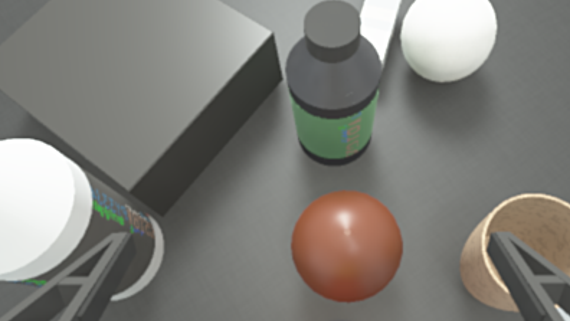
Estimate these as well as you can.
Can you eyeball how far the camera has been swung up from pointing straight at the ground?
25 degrees
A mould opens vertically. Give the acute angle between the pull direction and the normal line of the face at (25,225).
57 degrees
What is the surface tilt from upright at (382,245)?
53 degrees
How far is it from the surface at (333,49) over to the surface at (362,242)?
103 millimeters
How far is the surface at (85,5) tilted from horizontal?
0 degrees
